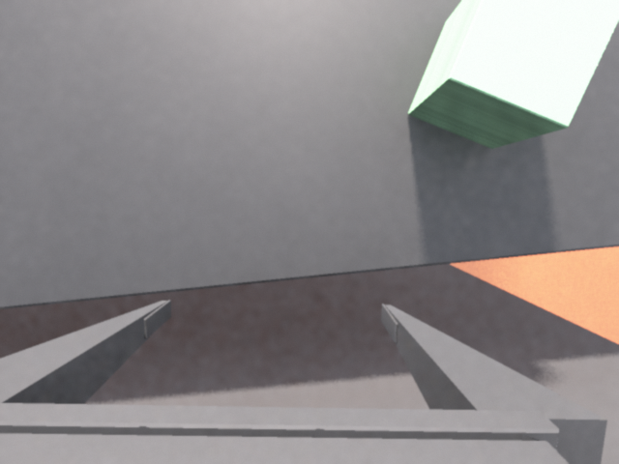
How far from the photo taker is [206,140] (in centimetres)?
17.5

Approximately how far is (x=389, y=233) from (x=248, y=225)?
0.276 ft

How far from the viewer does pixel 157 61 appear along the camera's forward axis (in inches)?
6.72

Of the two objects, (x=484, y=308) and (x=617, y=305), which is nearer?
(x=484, y=308)

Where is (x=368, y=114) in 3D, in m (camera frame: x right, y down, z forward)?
(0.034, -0.067, 0.173)

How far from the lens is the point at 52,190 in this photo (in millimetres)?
179

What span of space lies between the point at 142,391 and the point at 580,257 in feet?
4.453

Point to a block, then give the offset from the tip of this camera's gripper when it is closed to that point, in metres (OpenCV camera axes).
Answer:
[513,67], offset (0.096, -0.104, -0.029)

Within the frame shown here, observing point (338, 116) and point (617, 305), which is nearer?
point (338, 116)

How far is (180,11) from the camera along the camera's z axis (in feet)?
0.550

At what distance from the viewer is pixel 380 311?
346 mm

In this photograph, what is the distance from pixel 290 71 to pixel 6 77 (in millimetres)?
162

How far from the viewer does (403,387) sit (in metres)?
0.210

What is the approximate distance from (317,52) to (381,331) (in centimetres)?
24.5

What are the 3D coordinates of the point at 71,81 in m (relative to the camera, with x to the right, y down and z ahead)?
(-0.136, -0.086, 0.172)

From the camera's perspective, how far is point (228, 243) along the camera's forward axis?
0.596 ft

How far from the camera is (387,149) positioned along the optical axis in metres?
0.175

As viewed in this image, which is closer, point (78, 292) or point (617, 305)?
point (78, 292)
